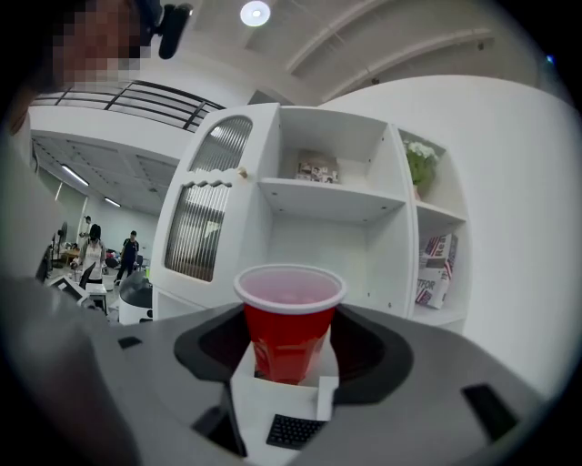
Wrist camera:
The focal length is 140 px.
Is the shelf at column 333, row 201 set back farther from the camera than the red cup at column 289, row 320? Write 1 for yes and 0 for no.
1
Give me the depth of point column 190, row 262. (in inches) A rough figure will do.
Close to 12 inches.
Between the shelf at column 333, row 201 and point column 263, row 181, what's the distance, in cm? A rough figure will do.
It comes to 20 centimeters.
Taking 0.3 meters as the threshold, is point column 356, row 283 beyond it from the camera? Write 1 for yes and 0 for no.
1
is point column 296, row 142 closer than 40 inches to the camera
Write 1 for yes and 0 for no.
1
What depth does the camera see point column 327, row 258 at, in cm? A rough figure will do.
Roughly 52 centimeters.
